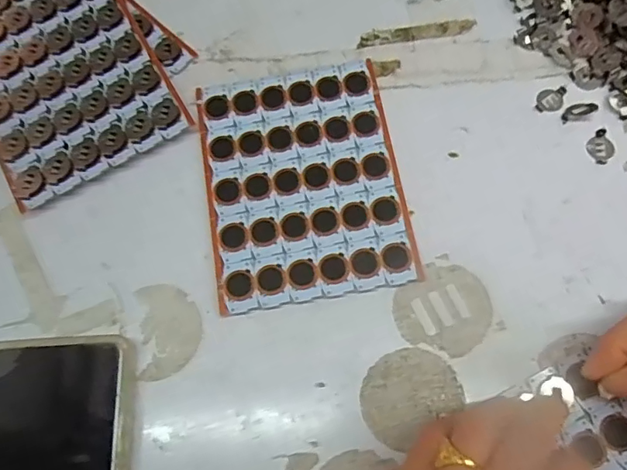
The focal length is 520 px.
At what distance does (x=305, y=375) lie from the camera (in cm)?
28.3

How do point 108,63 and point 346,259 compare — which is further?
point 108,63

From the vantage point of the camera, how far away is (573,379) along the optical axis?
0.268 m

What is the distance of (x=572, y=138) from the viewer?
32.6 cm

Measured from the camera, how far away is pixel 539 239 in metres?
0.307

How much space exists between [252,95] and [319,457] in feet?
0.741

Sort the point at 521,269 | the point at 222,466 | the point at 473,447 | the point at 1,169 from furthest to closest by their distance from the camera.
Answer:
the point at 1,169
the point at 521,269
the point at 222,466
the point at 473,447

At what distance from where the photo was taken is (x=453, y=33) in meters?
0.360

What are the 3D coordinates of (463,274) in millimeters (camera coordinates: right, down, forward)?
(87, 23, 297)

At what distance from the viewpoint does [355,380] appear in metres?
0.279

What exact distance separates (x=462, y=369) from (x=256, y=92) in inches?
8.47

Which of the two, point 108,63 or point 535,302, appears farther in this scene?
point 108,63

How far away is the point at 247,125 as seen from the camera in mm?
339

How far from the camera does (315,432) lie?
0.273 m

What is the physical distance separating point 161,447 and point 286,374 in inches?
2.95

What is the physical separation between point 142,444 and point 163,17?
284mm

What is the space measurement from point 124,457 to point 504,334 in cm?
21.3

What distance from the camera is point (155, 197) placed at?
1.080 feet

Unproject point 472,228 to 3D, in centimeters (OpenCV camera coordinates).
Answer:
(9.6, -0.3, 31.1)

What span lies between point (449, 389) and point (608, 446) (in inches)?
3.30

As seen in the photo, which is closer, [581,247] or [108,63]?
[581,247]

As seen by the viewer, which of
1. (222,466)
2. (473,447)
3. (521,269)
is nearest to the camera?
(473,447)

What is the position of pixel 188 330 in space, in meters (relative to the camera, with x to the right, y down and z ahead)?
(-0.071, 0.055, 0.299)
